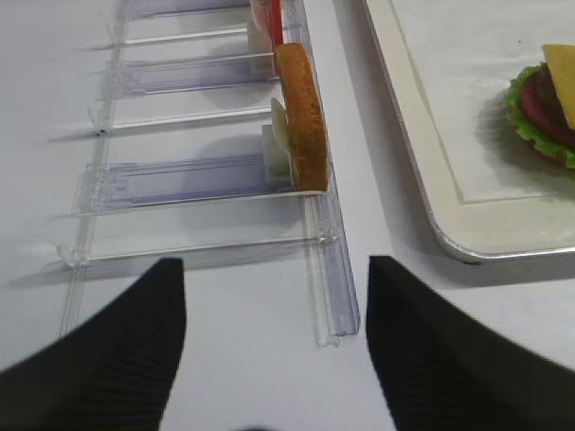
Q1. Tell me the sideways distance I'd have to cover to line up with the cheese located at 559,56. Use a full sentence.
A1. I need to move sideways to line up with the cheese located at 559,56, and the move is 201 mm to the right.

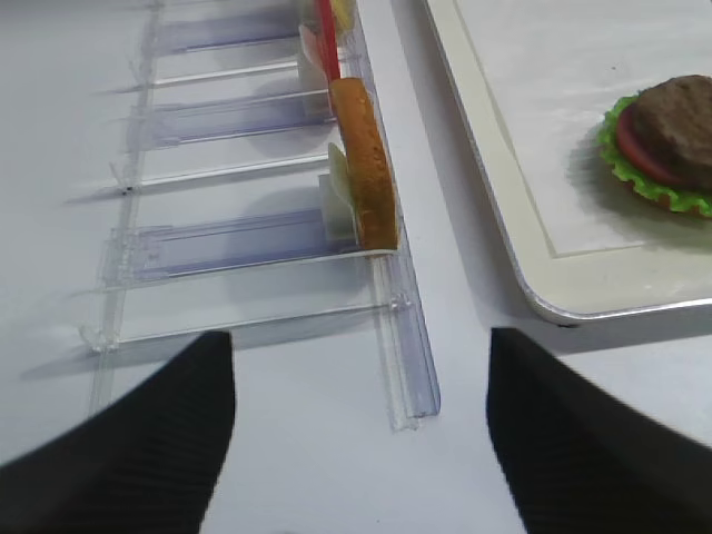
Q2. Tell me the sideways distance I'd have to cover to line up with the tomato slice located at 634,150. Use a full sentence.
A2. I need to move sideways to line up with the tomato slice located at 634,150, and the move is 164 mm to the right.

